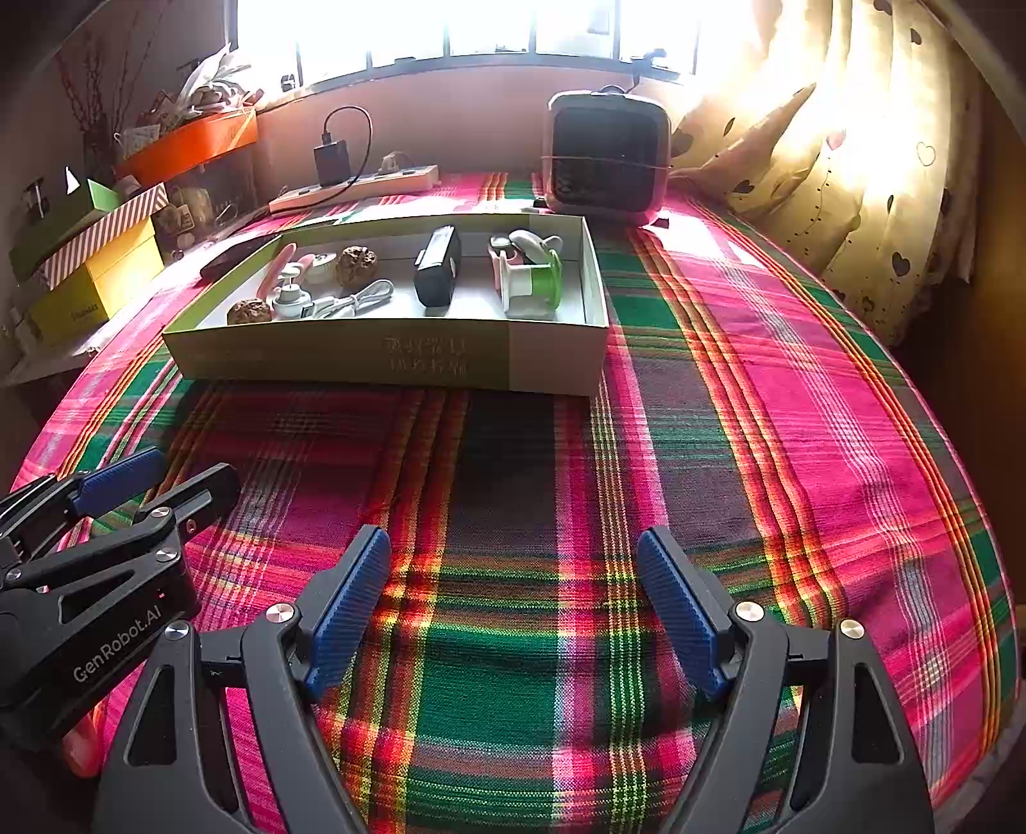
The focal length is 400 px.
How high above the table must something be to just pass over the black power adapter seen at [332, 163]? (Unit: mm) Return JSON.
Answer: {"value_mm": 92}
